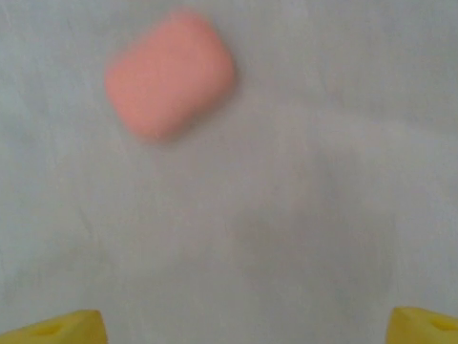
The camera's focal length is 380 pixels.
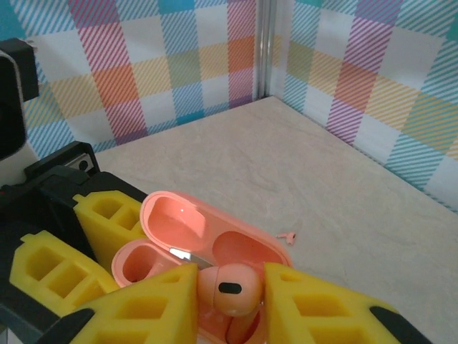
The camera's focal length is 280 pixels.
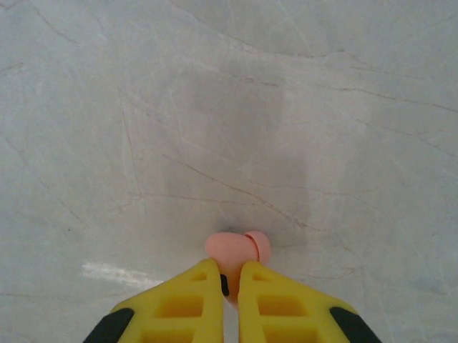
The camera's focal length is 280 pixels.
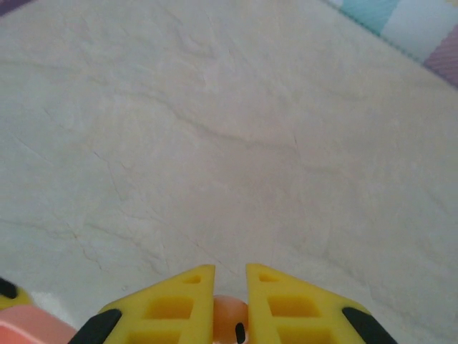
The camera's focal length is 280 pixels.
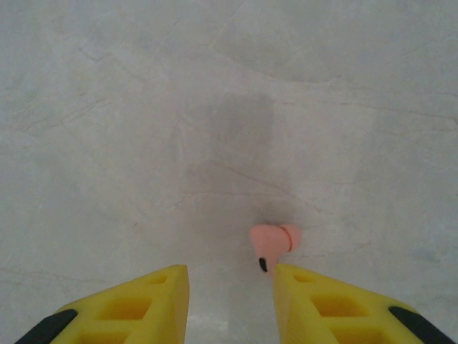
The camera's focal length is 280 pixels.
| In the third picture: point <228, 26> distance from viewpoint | 3 inches |
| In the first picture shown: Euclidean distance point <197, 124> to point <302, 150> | 2 inches |
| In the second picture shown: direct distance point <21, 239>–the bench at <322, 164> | 23 inches |
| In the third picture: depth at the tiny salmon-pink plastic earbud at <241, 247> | 4 inches |
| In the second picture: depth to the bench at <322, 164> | 24 inches |
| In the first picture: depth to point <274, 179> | 7 inches |
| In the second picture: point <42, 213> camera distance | 5 inches |
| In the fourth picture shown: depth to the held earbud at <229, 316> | 3 inches |
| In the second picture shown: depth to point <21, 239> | 4 inches |
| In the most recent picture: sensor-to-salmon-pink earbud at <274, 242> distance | 5 inches |
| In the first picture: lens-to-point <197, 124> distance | 7 inches |
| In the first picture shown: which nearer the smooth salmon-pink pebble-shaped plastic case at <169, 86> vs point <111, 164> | the smooth salmon-pink pebble-shaped plastic case at <169, 86> |
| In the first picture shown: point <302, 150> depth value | 7 inches |
